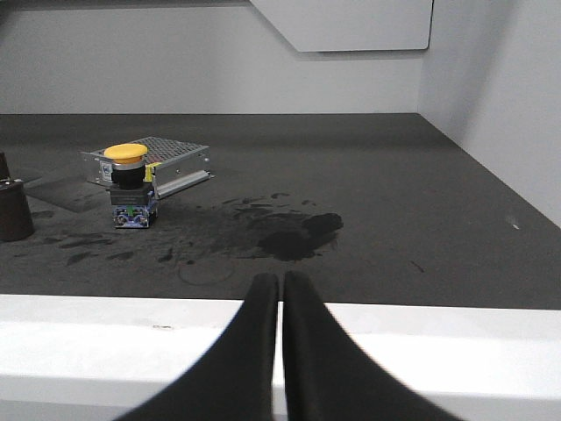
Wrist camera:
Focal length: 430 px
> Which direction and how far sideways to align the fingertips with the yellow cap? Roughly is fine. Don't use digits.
Left: one hundred thirty-five millimetres.
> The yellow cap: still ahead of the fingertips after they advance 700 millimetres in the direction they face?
No.
